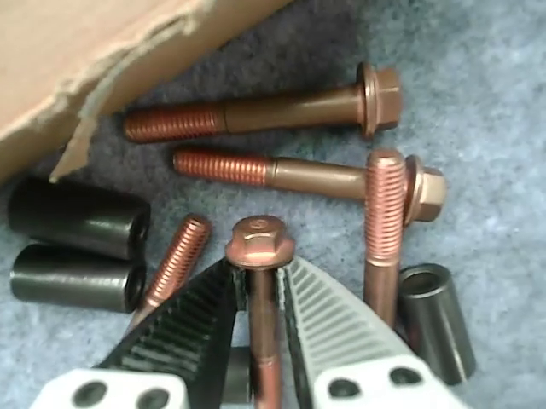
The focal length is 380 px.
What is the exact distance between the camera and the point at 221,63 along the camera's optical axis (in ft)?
0.361

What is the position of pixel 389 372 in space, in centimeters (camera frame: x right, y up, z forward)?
(2.3, -3.3, 7.6)

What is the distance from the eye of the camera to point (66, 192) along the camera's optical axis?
0.110 meters

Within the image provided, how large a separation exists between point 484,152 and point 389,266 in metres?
0.045

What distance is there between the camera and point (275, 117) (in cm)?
10.4

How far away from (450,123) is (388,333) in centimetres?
6.2

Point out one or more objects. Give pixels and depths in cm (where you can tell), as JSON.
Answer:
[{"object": "copper bolt", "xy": [259, 243], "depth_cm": 10.9}, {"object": "cardboard box", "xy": [77, 51]}]

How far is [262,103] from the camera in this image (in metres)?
0.104

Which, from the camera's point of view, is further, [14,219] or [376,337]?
[14,219]

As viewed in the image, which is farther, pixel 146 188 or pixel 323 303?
pixel 146 188

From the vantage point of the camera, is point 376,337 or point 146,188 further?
point 146,188

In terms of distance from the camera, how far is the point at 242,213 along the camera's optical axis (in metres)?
0.122

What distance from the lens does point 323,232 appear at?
12.2 centimetres

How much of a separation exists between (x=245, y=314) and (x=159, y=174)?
2.10 inches

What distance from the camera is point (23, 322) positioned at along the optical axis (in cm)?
13.6

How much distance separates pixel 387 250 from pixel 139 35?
76mm

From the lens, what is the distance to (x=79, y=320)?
135 mm

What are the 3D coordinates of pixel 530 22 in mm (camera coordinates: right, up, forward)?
(69, 49, 103)
